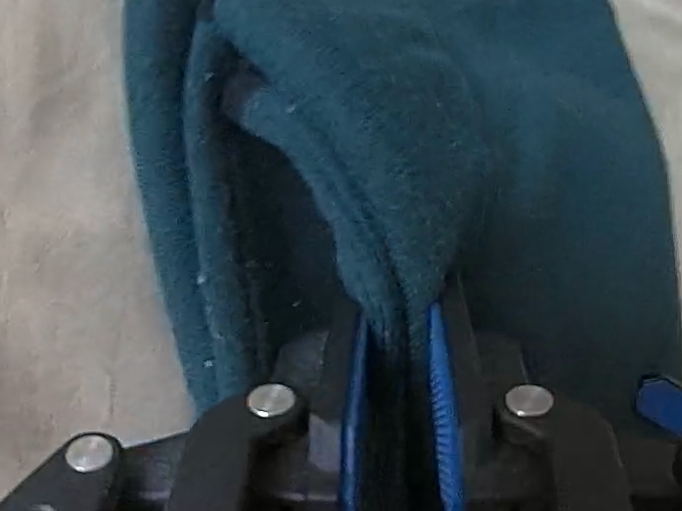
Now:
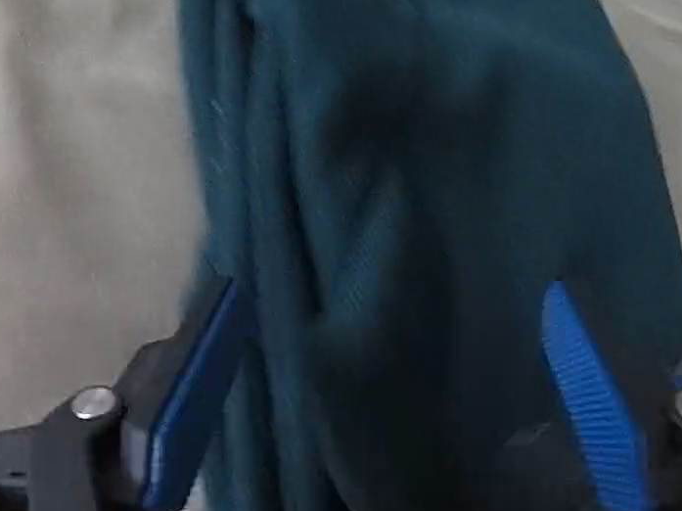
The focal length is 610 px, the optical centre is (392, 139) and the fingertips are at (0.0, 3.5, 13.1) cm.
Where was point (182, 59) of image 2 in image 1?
[135, 170]
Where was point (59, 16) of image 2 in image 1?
out of view
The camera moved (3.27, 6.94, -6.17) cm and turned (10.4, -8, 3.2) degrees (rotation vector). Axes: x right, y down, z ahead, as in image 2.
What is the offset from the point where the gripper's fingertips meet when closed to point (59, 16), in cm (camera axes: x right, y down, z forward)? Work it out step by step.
In image 1: out of view, so can't triangulate
Estimated depth ≈ 18.6 cm
Right of the camera ≈ -11.6 cm
Down from the camera ≈ -4.3 cm
From the fingertips = (right, down, depth) − fingertips = (-11.6, -4.3, 18.6) − (0.0, 3.5, 13.1) = (-11.6, -7.8, 5.5) cm
Is that point where the fingertips would close? no
